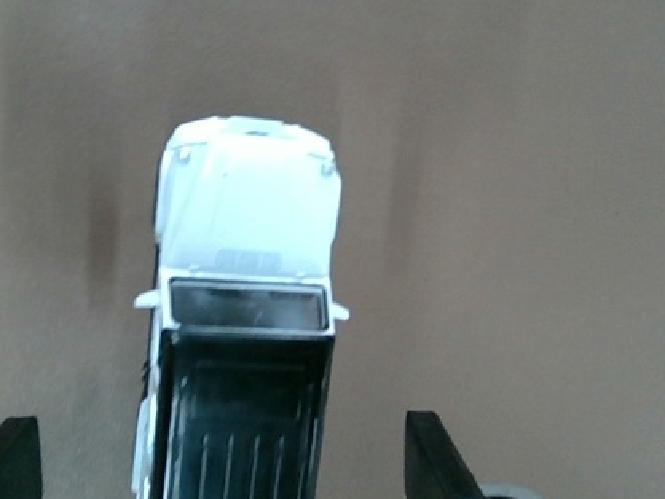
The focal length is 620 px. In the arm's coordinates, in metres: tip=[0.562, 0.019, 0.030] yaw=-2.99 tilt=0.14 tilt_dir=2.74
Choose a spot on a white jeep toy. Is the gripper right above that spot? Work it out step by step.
White jeep toy: pixel (246, 348)
Spot straight below the gripper: (226, 427)
Error right in the image ≈ 0.005 m
Error up in the image ≈ 0.028 m
Image right, in the arm's axes = (cos(yaw), sin(yaw)) = (cos(-2.99), sin(-2.99)) = (-0.989, -0.151)
Image up, in the arm's axes = (-sin(yaw), cos(yaw)) = (0.151, -0.989)
Move = error right × image right + error up × image up = 0.005 × (-0.989, -0.151) + 0.028 × (0.151, -0.989) = (-0.001, -0.028) m
Goal = tip + move = (0.562, 0.019) + (-0.001, -0.028) = (0.561, -0.009) m
Distance to move = √((-0.001)² + (-0.028)²) = 0.028 m
Lined up (within 0.02 m)? 0.028 ≥ 0.02, so no
